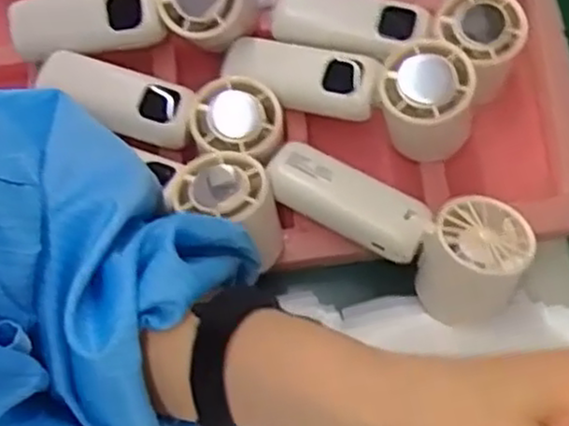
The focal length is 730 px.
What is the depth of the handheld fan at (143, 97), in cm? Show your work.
Opposite edges: (35, 86), (281, 125)
True span ≈ 15.0 cm
Apparent span = sqrt((281 - 35)^2 + (125 - 86)^2) = 249 px
Distance = focal length * true span / apparent span = 730 * 15.0 / 249 = 44.0 cm
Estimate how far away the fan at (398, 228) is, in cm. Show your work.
Opposite edges: (288, 142), (505, 307)
True span ≈ 15.6 cm
Apparent span = sqrt((505 - 288)^2 + (307 - 142)^2) = 273 px
Distance = focal length * true span / apparent span = 730 * 15.6 / 273 = 41.7 cm
